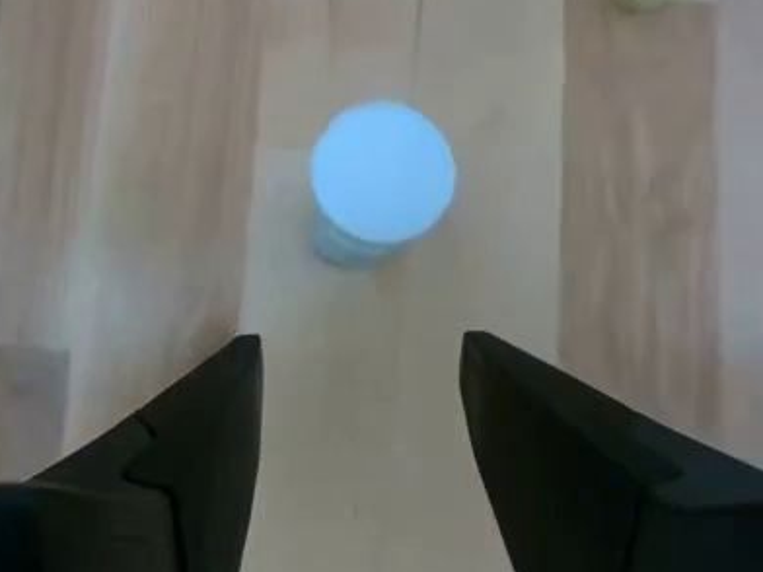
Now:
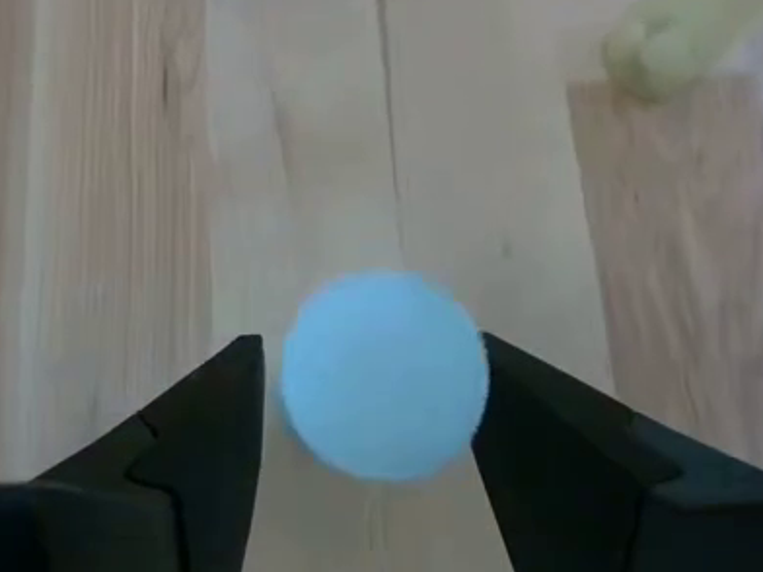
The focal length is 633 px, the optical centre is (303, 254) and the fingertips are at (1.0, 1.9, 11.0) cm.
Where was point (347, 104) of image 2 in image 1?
out of view
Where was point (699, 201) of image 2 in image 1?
[652, 103]
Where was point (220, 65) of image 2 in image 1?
out of view
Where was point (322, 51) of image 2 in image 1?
out of view
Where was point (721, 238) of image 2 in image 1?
[663, 132]
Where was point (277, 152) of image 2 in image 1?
[324, 4]
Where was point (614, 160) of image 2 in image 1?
[594, 59]
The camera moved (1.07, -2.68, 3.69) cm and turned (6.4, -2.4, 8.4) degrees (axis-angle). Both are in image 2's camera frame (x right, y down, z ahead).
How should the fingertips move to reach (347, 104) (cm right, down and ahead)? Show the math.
In image 1: out of view, so can't triangulate
Depth ~ 15.3 cm
Right of the camera = (x - centre x) * depth / focal length = (347 - 303) * 15.3 / 633 = 1.1 cm
Down from the camera = (y - centre y) * depth / focal length = (104 - 254) * 15.3 / 633 = -3.6 cm
Offset = (right, down, depth) - fingertips = (1.1, -3.6, 15.3) - (1.0, 1.9, 11.0) = (0.1, -5.5, 4.3) cm
Between the fingers? no
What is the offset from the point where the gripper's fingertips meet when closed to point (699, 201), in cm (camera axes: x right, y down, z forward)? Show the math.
In image 1: (652, 103)
Lens distortion: small
Corrected for the turn = (652, 103) rotated by (-6.4, 2.4, -8.4) degrees = (657, 122)
Disparity in y = 122 - 201 = -79 px
Pixels from centre = 122 - 254 = -132 px
Depth = (focal length * move down - pixels from centre * move ahead) / disparity = (633 * (-2.68) - (-132) * 3.69) / (-79) = (-1696.44 - (-487.08)) / (-79) = -1209.36 / (-79) = 15.3 cm
Right of the camera = (x - centre x) * depth / focal length = (699 - 303) * 15.3 / 633 = 9.6 cm
Down from the camera = (y - centre y) * depth / focal length = (201 - 254) * 15.3 / 633 = -1.3 cm
Offset = (right, down, depth) - fingertips = (9.6, -1.3, 15.3) - (1.0, 1.9, 11.0) = (8.6, -3.2, 4.3) cm
Between the fingers? no
